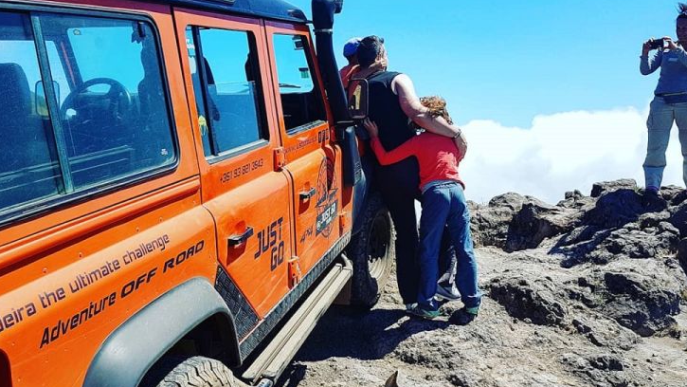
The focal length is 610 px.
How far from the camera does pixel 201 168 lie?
97.2 inches

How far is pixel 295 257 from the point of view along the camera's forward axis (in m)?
3.39

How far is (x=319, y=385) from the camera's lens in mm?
4000

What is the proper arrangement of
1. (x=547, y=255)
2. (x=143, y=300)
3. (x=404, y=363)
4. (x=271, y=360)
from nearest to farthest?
(x=143, y=300) → (x=271, y=360) → (x=404, y=363) → (x=547, y=255)

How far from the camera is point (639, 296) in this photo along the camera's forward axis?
5386 mm

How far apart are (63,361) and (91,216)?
17.3 inches

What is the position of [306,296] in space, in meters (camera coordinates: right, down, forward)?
(-0.24, 0.67, 3.99)

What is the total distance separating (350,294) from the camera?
4885 mm

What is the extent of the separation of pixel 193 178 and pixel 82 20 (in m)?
0.71

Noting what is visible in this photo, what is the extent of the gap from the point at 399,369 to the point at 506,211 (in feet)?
15.6

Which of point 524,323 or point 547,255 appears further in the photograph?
point 547,255

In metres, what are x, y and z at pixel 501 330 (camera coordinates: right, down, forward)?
(1.21, 1.05, 4.71)

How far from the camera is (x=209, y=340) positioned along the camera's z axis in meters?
2.60

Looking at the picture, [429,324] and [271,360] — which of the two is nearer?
[271,360]

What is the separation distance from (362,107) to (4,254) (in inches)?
117

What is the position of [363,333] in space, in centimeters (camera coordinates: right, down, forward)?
(16, 110, 481)

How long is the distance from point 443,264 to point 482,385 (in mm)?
1275

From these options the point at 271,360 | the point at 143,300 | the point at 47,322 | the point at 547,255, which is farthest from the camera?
the point at 547,255

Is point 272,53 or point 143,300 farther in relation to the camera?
point 272,53

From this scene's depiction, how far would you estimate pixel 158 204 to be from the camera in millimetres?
2190

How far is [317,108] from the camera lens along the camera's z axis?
13.6ft

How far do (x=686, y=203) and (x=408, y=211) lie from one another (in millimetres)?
3914

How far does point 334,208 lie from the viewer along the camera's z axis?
4096 mm
